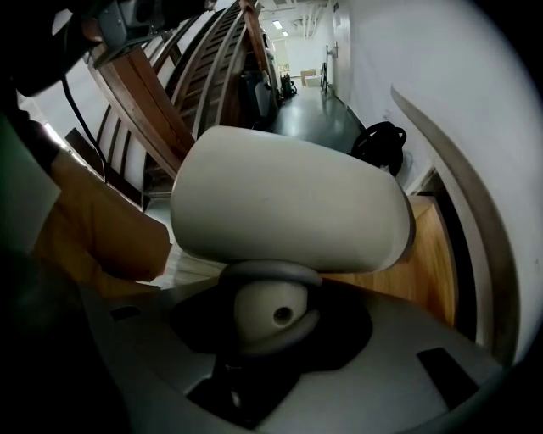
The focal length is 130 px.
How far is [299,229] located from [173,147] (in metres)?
0.72

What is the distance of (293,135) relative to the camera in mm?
1544

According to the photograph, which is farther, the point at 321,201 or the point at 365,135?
the point at 365,135

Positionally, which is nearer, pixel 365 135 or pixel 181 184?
pixel 181 184

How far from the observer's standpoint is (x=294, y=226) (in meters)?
0.06

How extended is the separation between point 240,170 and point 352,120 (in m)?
2.41

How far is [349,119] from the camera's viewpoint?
153.8 centimetres

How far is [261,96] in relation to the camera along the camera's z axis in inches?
53.56

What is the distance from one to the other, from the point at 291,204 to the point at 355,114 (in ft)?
8.05

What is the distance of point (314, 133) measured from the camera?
1485 mm

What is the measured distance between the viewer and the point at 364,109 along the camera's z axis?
116.5 cm

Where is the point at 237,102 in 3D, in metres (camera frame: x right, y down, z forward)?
(-0.360, -1.258, 1.143)

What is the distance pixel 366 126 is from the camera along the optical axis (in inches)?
47.28

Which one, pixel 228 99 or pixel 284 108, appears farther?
pixel 284 108

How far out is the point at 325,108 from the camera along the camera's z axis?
1881 millimetres

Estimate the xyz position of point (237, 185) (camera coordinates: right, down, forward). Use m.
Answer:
(-0.015, -0.014, 0.058)

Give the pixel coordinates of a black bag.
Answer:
(380, 140)
